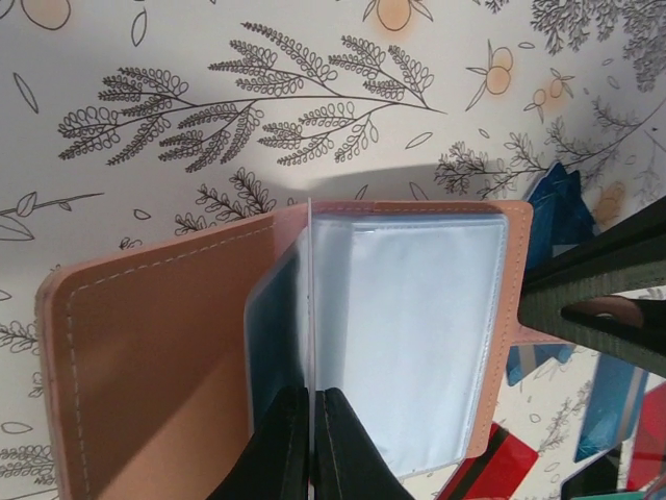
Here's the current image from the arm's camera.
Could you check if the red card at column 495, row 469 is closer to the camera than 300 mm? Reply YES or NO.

YES.

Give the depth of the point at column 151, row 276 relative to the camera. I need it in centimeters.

9.1 cm.

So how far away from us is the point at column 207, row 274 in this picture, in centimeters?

10.1 cm.

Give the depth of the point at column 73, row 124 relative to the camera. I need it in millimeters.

99 mm.

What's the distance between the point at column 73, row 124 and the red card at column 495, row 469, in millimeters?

231 mm.

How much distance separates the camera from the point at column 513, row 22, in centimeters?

15.2 cm.

